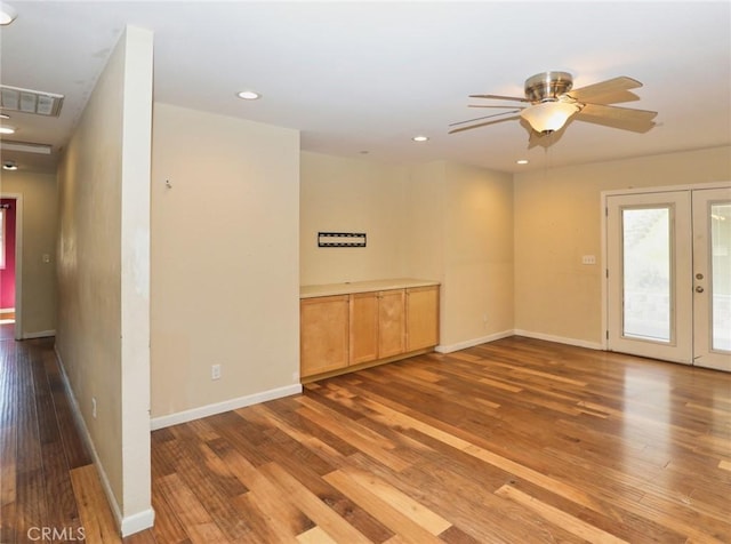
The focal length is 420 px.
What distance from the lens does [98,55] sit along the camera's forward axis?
2379mm

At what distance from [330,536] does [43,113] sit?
151 inches

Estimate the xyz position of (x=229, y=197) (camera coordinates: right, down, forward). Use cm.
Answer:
(-115, -63, 353)

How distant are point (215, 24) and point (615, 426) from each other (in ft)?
12.4

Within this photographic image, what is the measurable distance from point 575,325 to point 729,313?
166 cm

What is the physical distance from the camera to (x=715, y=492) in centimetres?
237

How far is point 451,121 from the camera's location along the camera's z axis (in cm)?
364

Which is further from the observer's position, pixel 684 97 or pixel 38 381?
pixel 38 381

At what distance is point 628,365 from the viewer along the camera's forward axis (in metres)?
4.90

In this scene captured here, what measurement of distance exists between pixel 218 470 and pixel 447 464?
4.73 ft

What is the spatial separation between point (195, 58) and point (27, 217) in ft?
18.2

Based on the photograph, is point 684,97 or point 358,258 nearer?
point 684,97

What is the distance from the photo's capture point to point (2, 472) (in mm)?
2562

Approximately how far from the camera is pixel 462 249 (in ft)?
18.4

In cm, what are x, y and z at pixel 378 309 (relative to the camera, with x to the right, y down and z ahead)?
(15, 42, 479)

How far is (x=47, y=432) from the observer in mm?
3143

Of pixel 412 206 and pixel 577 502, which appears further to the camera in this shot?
pixel 412 206

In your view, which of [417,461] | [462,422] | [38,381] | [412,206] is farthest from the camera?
[412,206]

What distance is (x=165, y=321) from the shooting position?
323cm

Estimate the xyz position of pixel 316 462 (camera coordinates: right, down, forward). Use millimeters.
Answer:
(-315, 1233, 2715)

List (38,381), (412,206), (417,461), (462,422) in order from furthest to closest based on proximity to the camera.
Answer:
1. (412,206)
2. (38,381)
3. (462,422)
4. (417,461)

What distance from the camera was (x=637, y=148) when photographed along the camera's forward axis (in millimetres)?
4711

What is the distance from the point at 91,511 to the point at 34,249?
18.6 ft
